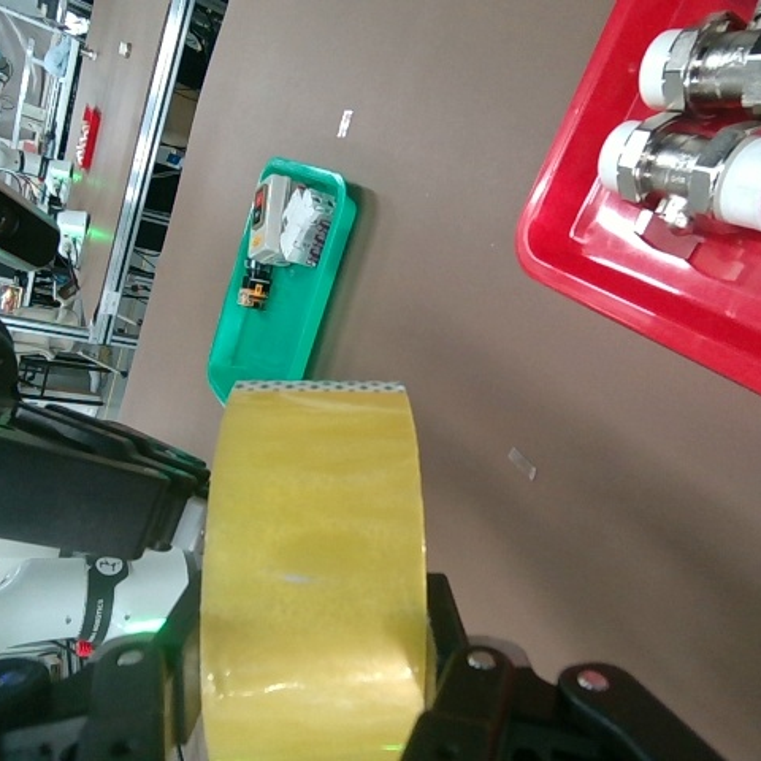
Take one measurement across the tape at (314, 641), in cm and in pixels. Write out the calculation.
Real size ≈ 4.7 cm
Edges: (203, 571), (424, 571)
Apparent size = 424 - 203 = 221 px
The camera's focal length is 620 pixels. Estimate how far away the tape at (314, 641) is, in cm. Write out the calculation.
Depth = focal length · real size / apparent size = 620 · 4.7 / 221 = 13.2 cm
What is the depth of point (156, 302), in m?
1.369
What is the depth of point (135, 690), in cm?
10.6
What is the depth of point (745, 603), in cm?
29.8
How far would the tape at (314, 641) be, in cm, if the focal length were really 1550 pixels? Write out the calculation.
Depth = focal length · real size / apparent size = 1550 · 4.7 / 221 = 33.0 cm
